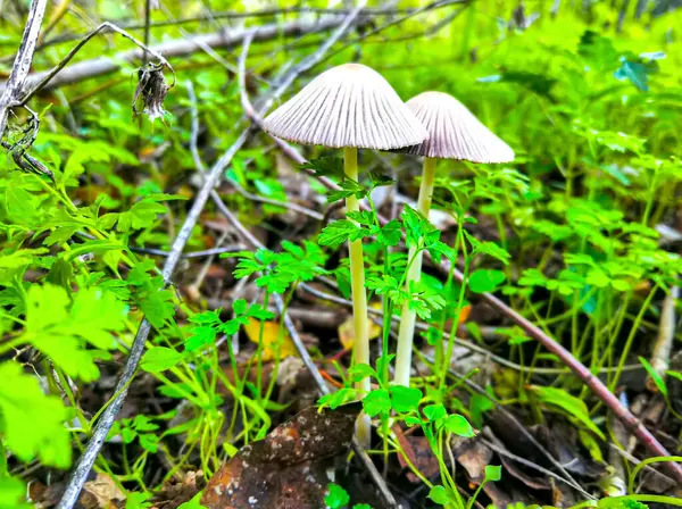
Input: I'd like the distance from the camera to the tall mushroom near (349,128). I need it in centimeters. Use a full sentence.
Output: From the lens, the tall mushroom near (349,128) is about 16.6 centimetres away.
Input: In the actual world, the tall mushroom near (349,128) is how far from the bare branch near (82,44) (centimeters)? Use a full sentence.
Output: The estimated distance from the bare branch near (82,44) to the tall mushroom near (349,128) is 6.8 centimetres.
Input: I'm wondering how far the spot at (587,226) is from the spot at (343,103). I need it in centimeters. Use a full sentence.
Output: In the real scene, the spot at (343,103) and the spot at (587,226) are separated by 9.9 centimetres, point to point.
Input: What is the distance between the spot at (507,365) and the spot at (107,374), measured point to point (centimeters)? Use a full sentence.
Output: Between the spot at (507,365) and the spot at (107,374), the distance is 13.3 centimetres.
